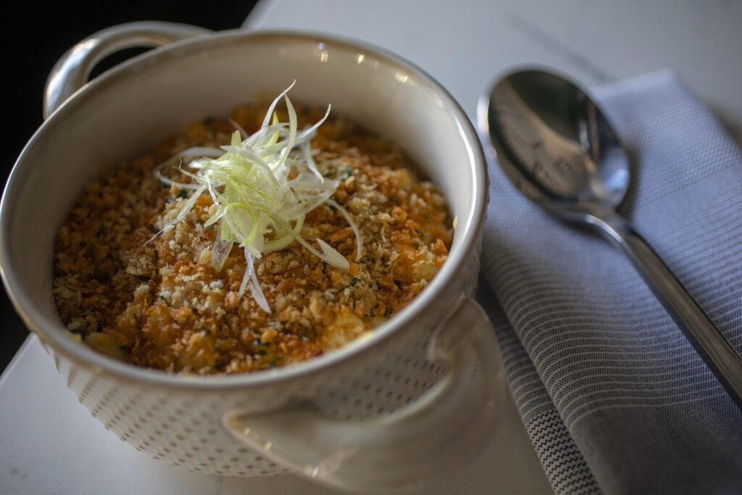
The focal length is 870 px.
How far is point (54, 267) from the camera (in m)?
0.24
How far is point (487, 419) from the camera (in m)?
0.19
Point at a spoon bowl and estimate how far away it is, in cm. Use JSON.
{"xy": [556, 145], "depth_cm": 29.5}
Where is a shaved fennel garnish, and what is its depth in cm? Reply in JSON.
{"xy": [259, 193], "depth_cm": 23.6}
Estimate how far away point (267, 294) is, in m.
0.23
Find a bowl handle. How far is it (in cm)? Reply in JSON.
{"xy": [104, 48], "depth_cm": 25.9}
